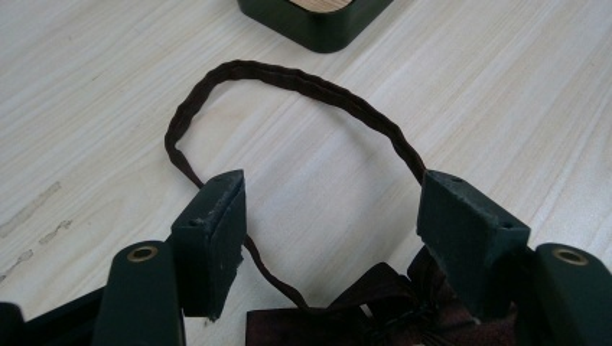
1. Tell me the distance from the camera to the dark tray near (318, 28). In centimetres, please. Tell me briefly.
Depth: 18.7 centimeters.
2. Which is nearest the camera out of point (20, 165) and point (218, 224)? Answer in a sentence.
Point (218, 224) is nearer the lens.
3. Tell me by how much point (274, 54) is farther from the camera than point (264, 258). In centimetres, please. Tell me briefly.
By about 5.6 centimeters.
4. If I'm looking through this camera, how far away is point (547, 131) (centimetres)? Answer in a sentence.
The depth is 16.5 centimeters.
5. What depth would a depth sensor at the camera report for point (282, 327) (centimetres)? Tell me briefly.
Roughly 13.1 centimeters.
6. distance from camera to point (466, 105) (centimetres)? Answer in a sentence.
That's 17.7 centimeters.
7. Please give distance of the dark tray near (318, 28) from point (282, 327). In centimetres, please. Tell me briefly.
Just about 16.4 centimeters.
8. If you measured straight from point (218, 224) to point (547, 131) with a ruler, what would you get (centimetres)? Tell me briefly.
Approximately 17.9 centimeters.
